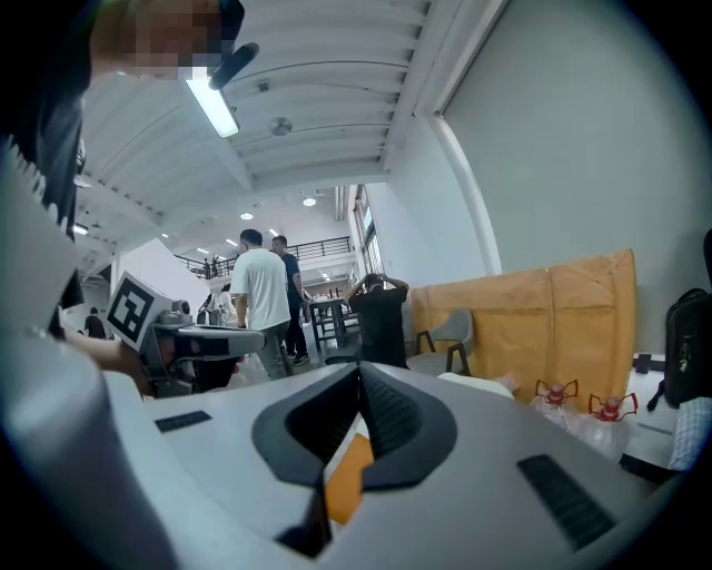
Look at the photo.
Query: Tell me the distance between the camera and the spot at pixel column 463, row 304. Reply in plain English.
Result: Its depth is about 4.0 feet.
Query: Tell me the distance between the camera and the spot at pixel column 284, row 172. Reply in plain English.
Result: Its depth is about 6.6 feet.
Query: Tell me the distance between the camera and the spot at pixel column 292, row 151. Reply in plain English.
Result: Its depth is about 5.6 feet.
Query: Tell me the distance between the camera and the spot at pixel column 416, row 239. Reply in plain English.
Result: Its depth is about 6.3 feet.
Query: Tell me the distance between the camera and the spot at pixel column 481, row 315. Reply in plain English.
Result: Its depth is about 3.4 feet.
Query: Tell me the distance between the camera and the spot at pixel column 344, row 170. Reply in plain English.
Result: Its depth is about 7.0 feet.
